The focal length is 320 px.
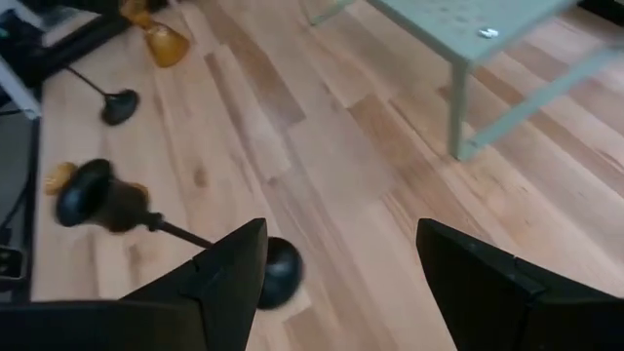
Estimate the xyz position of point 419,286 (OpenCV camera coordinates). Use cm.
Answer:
(9.4, 9.6, 27.4)

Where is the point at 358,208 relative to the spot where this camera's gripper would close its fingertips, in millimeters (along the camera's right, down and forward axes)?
(37, 15, 214)

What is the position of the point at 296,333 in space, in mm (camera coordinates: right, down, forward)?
(-12, 142, 286)

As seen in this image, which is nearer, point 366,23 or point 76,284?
point 76,284

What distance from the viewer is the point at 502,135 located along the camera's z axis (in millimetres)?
313

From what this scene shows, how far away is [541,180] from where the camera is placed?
28.3 centimetres

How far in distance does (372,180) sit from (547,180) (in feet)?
0.506

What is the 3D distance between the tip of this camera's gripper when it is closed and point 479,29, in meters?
0.177

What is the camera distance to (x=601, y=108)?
297mm

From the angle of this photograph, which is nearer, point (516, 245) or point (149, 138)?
point (516, 245)

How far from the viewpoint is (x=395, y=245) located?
29.6 centimetres

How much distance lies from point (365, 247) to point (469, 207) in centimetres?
10.2

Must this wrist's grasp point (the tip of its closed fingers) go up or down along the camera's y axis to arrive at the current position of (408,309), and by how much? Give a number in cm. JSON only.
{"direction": "down", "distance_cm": 9.5}

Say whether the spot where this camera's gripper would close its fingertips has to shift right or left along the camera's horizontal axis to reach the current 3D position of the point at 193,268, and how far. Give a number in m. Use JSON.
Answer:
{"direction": "left", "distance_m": 0.036}

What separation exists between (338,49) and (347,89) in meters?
0.076

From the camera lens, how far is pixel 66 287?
0.386 m

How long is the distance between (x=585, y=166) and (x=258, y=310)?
0.322m

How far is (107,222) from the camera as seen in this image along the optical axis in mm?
139

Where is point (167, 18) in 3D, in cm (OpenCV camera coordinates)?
(-28.1, -30.8, 62.6)

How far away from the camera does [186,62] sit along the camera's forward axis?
1.746 feet

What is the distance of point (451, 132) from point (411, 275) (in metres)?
0.130

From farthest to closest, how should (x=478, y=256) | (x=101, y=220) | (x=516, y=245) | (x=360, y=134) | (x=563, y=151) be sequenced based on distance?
(x=360, y=134), (x=563, y=151), (x=516, y=245), (x=101, y=220), (x=478, y=256)

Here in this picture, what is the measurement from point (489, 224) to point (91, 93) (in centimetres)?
66.2

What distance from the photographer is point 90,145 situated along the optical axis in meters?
0.507

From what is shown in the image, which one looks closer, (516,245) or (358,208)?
(516,245)

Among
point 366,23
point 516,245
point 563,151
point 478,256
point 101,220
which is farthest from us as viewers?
point 366,23

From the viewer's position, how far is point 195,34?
0.566 m
